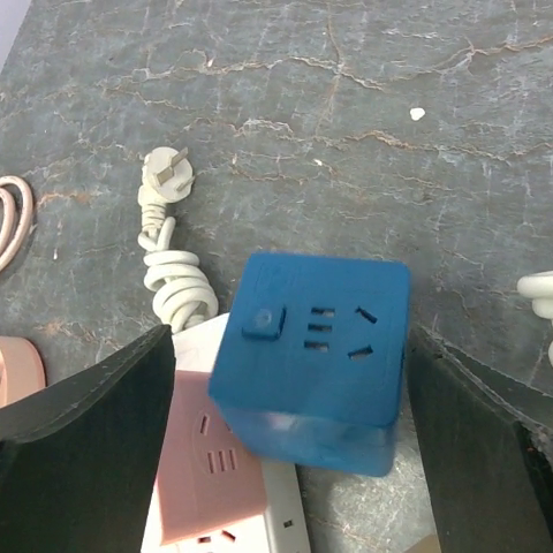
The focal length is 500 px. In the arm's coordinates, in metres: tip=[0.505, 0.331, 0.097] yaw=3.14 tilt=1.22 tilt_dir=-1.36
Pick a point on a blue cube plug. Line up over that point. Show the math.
Blue cube plug: at (305, 383)
Spot straight below the gripper: (292, 334)
Gap right in the picture ≈ 0.005 m
Gap up in the picture ≈ -0.015 m
Picture right, in the arm's axes = (cos(yaw), sin(yaw)) = (cos(3.14), sin(3.14)) = (-1.000, 0.002)
Picture up, in the arm's axes = (-sin(yaw), cos(yaw)) = (-0.002, -1.000)
Move = gap right × picture right + gap up × picture up = 0.005 × (-1.000, 0.002) + (-0.015) × (-0.002, -1.000) = (-0.005, 0.015) m
New position = tip + move = (0.505, 0.331) + (-0.005, 0.015) = (0.500, 0.346) m
Length of the move = √((-0.005)² + 0.015²) = 0.016 m
Lined up before moving (within 0.02 m)? 0.016 < 0.02, so yes
